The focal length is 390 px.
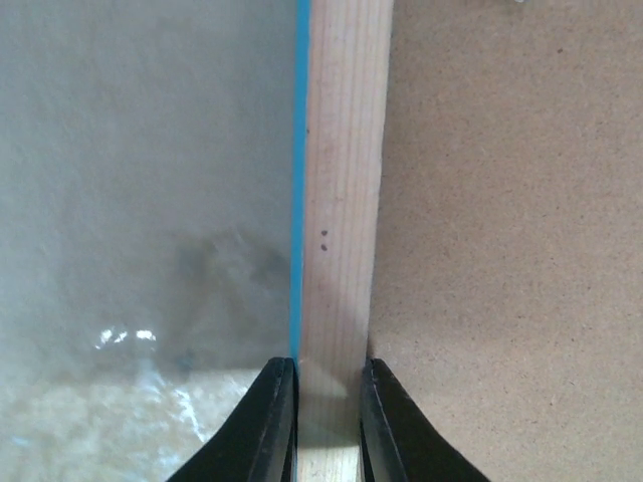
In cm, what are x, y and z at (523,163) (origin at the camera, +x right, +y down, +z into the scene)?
(5.1, -2.0, 9.9)

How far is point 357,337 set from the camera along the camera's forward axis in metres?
0.082

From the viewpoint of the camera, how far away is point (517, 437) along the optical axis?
0.119m

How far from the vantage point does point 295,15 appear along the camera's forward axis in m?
0.083

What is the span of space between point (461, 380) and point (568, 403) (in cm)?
3.7

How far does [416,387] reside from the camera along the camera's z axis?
110 mm

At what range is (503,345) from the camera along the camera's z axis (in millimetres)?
111

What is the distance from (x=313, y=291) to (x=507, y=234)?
58 mm

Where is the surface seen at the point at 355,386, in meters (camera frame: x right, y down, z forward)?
(0.007, 0.031, 0.084)

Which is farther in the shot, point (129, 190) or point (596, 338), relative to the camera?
point (596, 338)

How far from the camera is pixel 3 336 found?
0.090 meters

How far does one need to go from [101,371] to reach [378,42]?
0.321 ft

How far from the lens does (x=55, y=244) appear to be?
87 millimetres

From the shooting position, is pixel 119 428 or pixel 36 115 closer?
pixel 36 115

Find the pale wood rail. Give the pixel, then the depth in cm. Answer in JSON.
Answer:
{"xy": [342, 200], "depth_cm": 7.6}

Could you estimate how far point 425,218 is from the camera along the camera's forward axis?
0.100 meters

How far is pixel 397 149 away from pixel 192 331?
0.068m
